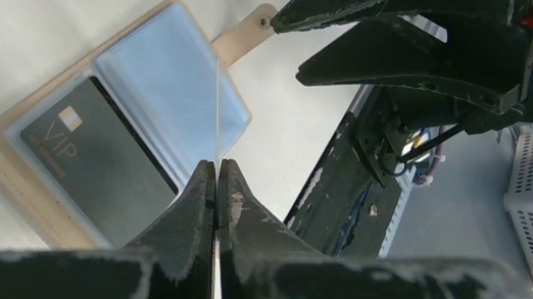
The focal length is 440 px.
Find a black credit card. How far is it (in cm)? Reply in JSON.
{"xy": [82, 141], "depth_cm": 22.5}
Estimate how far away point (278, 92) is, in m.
0.353
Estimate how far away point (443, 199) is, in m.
0.537
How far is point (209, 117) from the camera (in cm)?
28.8
